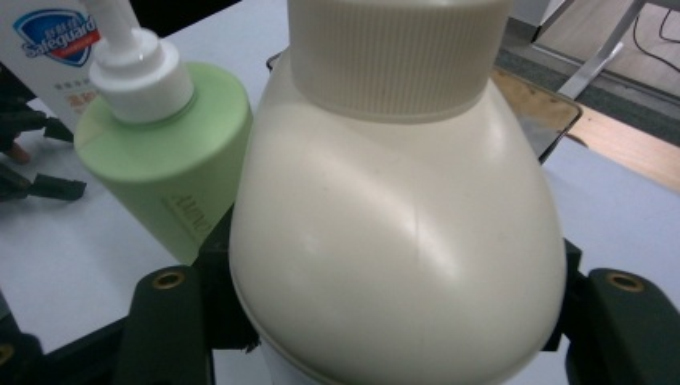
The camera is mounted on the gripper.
Estimate depth: the surface at 602,87. Report lengths in centimetres. about 138.4 centimeters
Okay, how far behind the surface at 491,228 does the surface at 639,122 sit? Report lengths in centimetres. about 121.0 centimeters
Between the surface at 608,137 and the surface at 422,166, which is further from where the shot was taken? the surface at 608,137
depth of the surface at 465,262
Report lengths in centimetres. about 5.8 centimeters
In three-dimensional space, how far apart are the surface at 639,122 and the surface at 608,137? Report lengths in centimetres. about 117.6 centimeters
Is the camera more than 10 centimeters away from the surface at 340,194? no
Taking depth into account, what's the distance between the surface at 340,194 and the surface at 491,228? Report lengths in centimetres. about 2.7 centimeters
